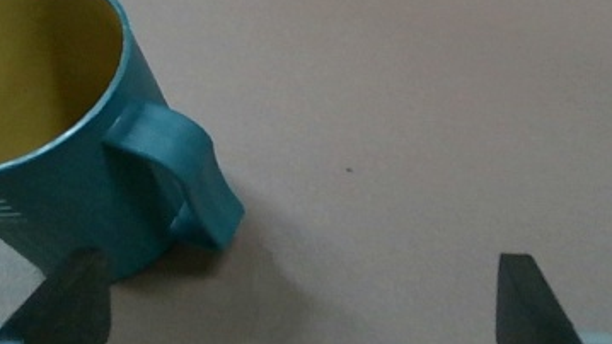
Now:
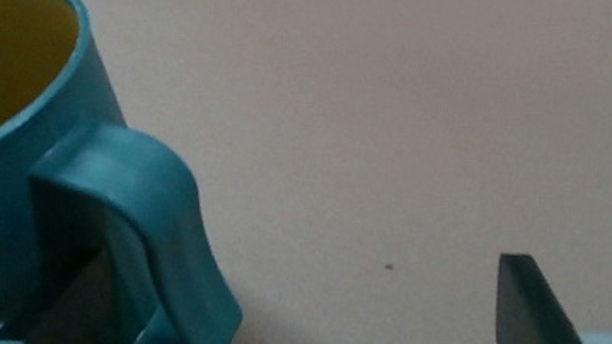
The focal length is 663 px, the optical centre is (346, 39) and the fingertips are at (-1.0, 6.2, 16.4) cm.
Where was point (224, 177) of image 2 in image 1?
[223, 93]
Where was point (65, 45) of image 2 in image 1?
[110, 35]
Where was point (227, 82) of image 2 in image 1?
[225, 9]
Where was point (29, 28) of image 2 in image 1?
[78, 17]
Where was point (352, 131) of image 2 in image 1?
[327, 58]
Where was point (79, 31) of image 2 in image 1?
[123, 33]
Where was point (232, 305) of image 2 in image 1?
[237, 205]
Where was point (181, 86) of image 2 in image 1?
[187, 12]
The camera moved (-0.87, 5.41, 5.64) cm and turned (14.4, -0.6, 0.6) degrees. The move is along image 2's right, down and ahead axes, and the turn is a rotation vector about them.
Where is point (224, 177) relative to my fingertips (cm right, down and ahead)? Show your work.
In image 1: (223, 93)
Lens distortion: small
With the camera's turn undone = (223, 93) rotated by (-14.4, 0.6, -0.6) degrees = (225, 269)
Shift in y = 269 - 177 = 92 px
Pixels from centre = 269 - 39 = 230 px
Depth = (focal length × move down - pixels from centre × move ahead) / shift = (663 × 5.41 - 230 × 5.64) / 92 = (3586.83 - 1297.2) / 92 = 2289.63 / 92 = 24.9 cm
Right of the camera = (x - centre x) × depth / focal length = (224 - 346) × 24.9 / 663 = -4.6 cm
Down from the camera = (y - centre y) × depth / focal length = (177 - 39) × 24.9 / 663 = 5.2 cm
Offset = (right, down, depth) - fingertips = (-4.6, 5.2, 24.9) - (-1.0, 6.2, 16.4) = (-3.6, -1.0, 8.5) cm
Between the fingers? no
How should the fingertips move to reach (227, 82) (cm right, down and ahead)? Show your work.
In image 1: (225, 9)
Lens distortion: small
With the camera's turn undone = (225, 9) rotated by (-14.4, 0.6, -0.6) degrees = (230, 179)
Shift in y = 179 - 82 = 97 px
Pixels from centre = 179 - 39 = 140 px
Depth = (focal length × move down - pixels from centre × move ahead) / shift = (663 × 5.41 - 140 × 5.64) / 97 = (3586.83 - 789.6) / 97 = 2797.23 / 97 = 28.8 cm
Right of the camera = (x - centre x) × depth / focal length = (227 - 346) × 28.8 / 663 = -5.2 cm
Down from the camera = (y - centre y) × depth / focal length = (82 - 39) × 28.8 / 663 = 1.9 cm
Offset = (right, down, depth) - fingertips = (-5.2, 1.9, 28.8) - (-1.0, 6.2, 16.4) = (-4.2, -4.3, 12.4) cm
Between the fingers? no
